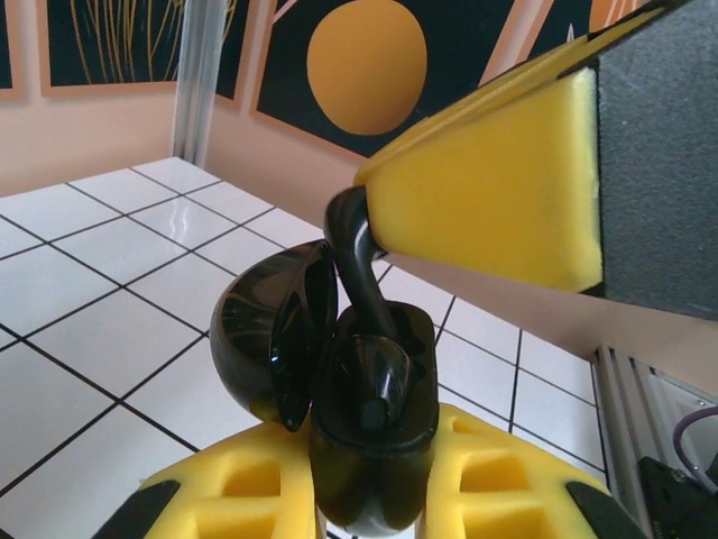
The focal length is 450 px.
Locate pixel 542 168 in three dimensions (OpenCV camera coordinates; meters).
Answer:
(0.028, -0.015, 0.066)

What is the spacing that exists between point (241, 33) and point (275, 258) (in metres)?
0.70

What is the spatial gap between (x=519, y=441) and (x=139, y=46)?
27.37 inches

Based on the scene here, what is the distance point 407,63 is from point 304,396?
612 millimetres

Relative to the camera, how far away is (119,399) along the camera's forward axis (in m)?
0.34

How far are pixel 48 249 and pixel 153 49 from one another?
1.098 ft

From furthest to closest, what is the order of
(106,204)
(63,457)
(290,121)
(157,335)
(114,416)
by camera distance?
(290,121) → (106,204) → (157,335) → (114,416) → (63,457)

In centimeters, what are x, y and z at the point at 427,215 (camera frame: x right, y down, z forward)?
(1.2, -1.0, 7.6)

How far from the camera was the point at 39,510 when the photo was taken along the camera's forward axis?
26.0 cm

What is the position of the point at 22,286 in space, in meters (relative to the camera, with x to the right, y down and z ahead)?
(-0.300, 0.013, 0.395)

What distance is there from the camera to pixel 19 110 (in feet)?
1.59

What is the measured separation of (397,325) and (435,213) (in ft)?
0.10

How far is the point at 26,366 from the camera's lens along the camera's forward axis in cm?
33.3

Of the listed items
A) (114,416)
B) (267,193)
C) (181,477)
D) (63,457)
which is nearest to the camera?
(181,477)

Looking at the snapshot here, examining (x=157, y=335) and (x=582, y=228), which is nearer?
(x=582, y=228)

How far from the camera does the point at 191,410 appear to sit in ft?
1.14

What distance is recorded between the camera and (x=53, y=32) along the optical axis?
1.580ft

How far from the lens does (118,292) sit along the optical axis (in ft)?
1.40

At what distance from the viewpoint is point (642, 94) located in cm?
6.2

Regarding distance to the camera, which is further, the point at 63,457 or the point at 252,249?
the point at 252,249

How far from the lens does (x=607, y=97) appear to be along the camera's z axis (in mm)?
62

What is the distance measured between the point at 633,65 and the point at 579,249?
0.087 feet

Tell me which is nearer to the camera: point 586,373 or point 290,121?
point 586,373
